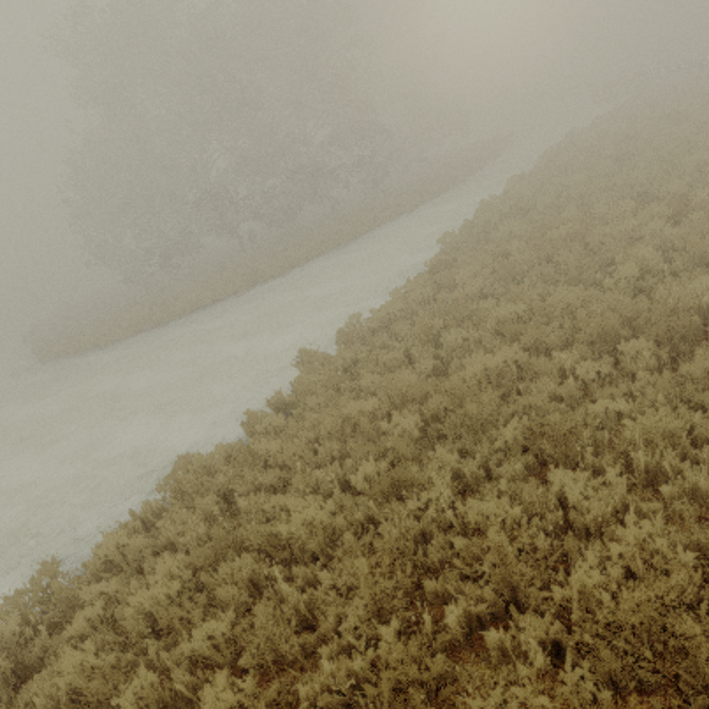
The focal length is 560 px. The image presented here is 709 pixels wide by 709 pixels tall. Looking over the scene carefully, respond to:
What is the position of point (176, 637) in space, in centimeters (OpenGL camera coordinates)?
(-185, -295, -557)

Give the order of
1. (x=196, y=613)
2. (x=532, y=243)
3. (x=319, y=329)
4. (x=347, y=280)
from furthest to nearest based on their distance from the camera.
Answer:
(x=347, y=280)
(x=319, y=329)
(x=532, y=243)
(x=196, y=613)

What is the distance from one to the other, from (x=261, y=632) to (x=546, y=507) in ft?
9.55

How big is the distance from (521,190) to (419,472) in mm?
18065

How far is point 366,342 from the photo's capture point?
38.8ft

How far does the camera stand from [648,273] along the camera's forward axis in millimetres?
9714

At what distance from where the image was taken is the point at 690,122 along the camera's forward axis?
831 inches

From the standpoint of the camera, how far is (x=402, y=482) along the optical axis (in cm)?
603

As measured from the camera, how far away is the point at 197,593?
590 centimetres

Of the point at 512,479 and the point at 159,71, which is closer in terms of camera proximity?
the point at 512,479

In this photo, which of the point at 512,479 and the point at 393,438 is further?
the point at 393,438

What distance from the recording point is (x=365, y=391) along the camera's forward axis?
30.4 feet

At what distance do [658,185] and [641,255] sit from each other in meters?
6.03

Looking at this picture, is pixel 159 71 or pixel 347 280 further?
pixel 159 71

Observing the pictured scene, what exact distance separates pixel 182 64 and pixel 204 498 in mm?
33222

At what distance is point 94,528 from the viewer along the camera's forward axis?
9341 mm

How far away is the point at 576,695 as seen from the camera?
348 centimetres

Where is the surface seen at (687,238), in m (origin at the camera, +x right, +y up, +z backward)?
(5.51, 1.88, -9.55)

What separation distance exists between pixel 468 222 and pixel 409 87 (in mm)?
34241

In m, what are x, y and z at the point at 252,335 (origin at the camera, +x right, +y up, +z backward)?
(-3.42, 0.57, -19.12)

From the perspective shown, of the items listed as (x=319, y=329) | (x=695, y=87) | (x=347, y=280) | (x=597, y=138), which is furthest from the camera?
(x=695, y=87)

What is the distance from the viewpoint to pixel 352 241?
29509 millimetres
